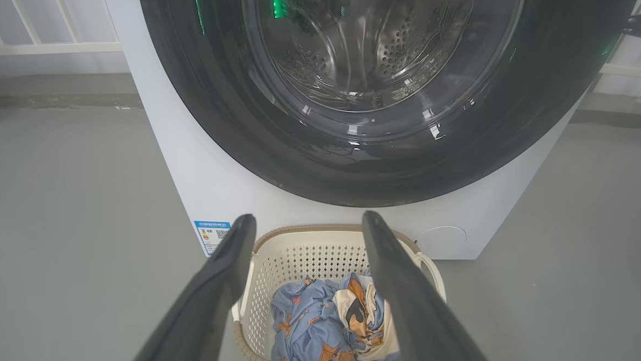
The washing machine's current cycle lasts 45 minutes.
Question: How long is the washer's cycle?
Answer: 45 minutes

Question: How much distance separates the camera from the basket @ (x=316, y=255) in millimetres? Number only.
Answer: 518

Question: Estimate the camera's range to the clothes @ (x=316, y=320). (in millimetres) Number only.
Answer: 426

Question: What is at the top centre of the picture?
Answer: It is the round front opening of a washing machine, with its metal drum visible.

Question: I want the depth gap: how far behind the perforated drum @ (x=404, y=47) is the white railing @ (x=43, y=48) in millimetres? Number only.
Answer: 538

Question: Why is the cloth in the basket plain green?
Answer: It isn't plain green; it is mostly blue with orange patterns.

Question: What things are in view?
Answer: A white front-loading washing machine, a basket with patterned cloth, a grey floor, white railings and two dark gripper fingers.

